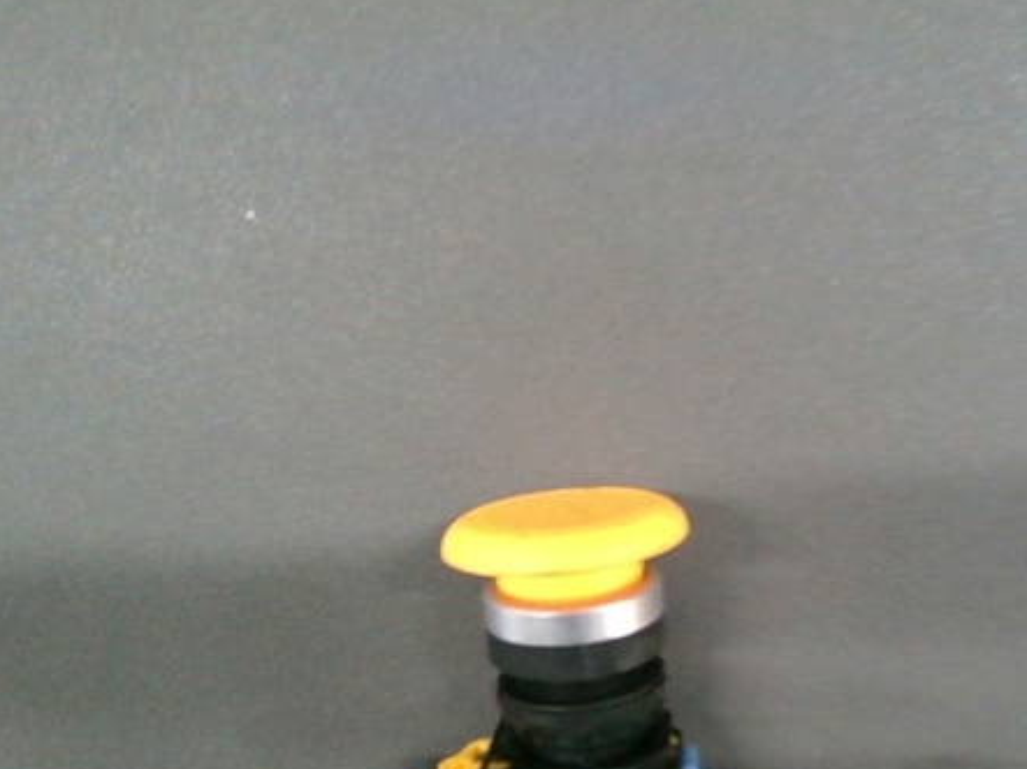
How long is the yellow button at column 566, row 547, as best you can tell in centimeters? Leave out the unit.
3.9

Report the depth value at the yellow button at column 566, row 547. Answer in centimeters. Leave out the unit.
14.1

